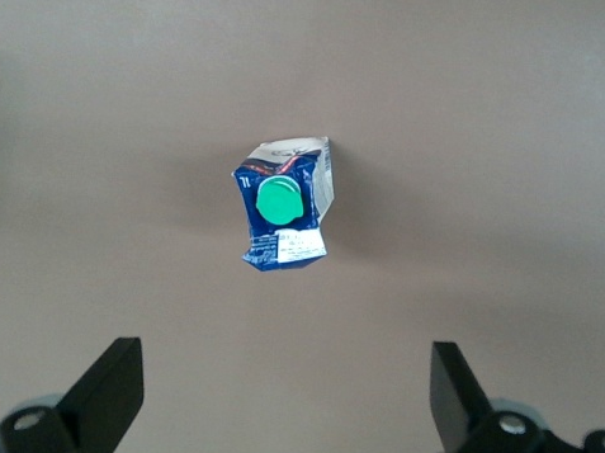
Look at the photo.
- Which side would I find the green cap at [279, 203] on relative to my fingers, left or right?
- Left.
- What's the along-axis gap between the gripper tips and the green cap at [279, 203] in meters?
- 0.183 m.
- Self-check: in my camera frame, up or down to aim at the green cap at [279, 203]?
- Up.
